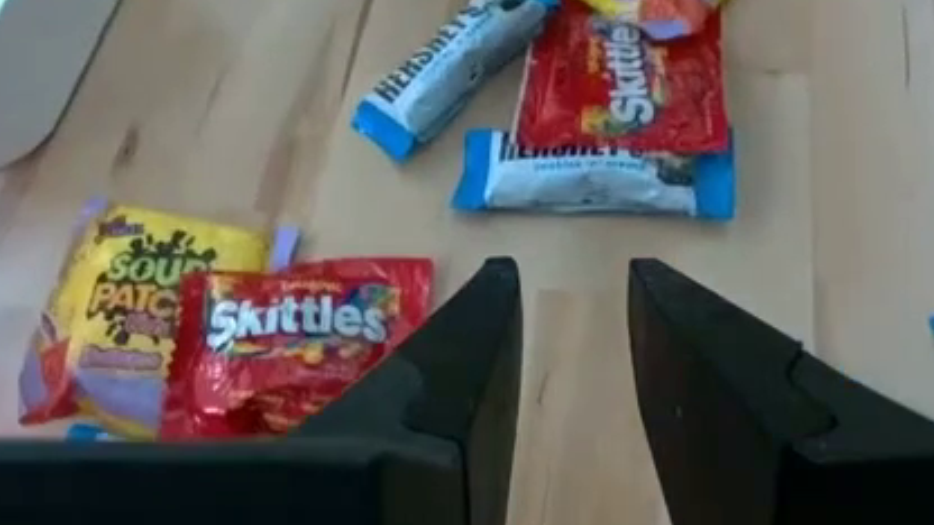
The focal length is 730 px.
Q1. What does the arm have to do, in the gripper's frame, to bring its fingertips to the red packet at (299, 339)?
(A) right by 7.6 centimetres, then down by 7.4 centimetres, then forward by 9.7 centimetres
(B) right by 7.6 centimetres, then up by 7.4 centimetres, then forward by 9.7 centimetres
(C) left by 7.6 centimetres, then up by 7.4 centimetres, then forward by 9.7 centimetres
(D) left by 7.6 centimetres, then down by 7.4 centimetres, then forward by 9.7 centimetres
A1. (D) left by 7.6 centimetres, then down by 7.4 centimetres, then forward by 9.7 centimetres

